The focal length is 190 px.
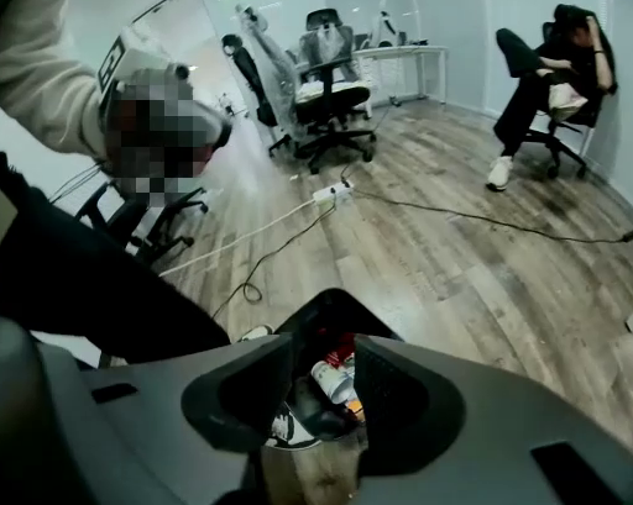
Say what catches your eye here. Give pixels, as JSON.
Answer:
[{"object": "white cup", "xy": [331, 379]}, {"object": "bin", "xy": [322, 320]}]

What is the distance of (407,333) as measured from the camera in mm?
490

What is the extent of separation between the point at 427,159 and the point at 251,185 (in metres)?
1.293

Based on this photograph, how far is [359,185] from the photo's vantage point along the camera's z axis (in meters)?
0.992

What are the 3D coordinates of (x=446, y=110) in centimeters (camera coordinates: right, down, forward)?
(150.7, -164.0, 153.9)

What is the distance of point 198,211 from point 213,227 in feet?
1.460

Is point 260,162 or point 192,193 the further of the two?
point 260,162

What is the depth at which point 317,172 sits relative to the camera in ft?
4.012

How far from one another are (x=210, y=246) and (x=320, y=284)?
0.778 m

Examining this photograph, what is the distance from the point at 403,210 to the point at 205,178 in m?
2.236

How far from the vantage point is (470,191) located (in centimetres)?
73.2

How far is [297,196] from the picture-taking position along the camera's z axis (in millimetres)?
1097

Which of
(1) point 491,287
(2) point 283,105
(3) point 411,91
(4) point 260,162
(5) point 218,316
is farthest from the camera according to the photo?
(3) point 411,91

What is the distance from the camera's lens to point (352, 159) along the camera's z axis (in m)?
1.212

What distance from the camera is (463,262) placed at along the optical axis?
55.4 cm

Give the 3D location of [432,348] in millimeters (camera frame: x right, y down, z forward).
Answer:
(323, 276, 443)

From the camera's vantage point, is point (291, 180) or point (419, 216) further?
point (291, 180)

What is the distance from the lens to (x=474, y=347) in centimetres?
39.6
